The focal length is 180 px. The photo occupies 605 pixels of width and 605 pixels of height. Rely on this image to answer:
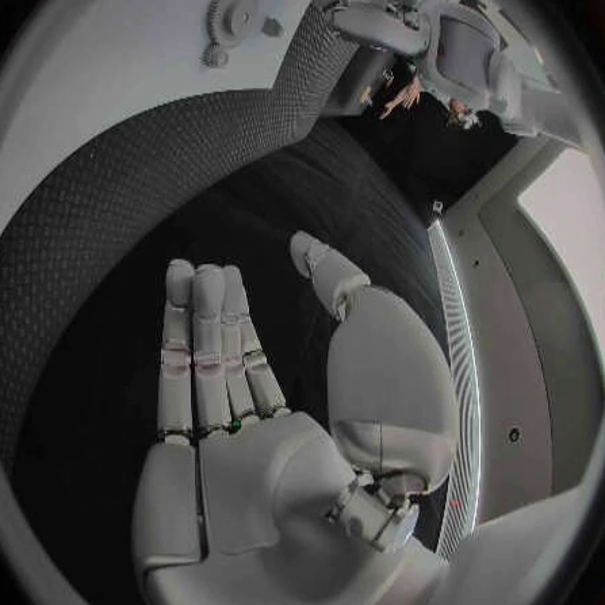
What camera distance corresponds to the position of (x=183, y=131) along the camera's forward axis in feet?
0.493

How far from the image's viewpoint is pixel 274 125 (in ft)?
1.114

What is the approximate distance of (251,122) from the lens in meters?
0.261

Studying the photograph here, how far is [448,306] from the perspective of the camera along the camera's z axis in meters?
1.623

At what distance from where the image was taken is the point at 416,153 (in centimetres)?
191.8

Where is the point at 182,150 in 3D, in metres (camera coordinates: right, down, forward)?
(-0.149, -0.156, 0.168)

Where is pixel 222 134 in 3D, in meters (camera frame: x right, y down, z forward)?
(-0.119, -0.209, 0.219)

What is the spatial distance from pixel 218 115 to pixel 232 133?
0.184 ft

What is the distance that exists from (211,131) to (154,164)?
0.095m

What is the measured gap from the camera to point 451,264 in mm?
1774

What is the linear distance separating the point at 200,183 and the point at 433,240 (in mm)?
2812

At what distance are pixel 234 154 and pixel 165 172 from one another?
161mm

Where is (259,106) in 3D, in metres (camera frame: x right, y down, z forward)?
(-0.071, -0.279, 0.245)

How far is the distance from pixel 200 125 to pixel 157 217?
0.383ft

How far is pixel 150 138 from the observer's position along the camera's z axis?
11.6 cm

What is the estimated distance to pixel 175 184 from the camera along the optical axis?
0.637 ft

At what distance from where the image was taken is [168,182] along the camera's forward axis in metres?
0.178
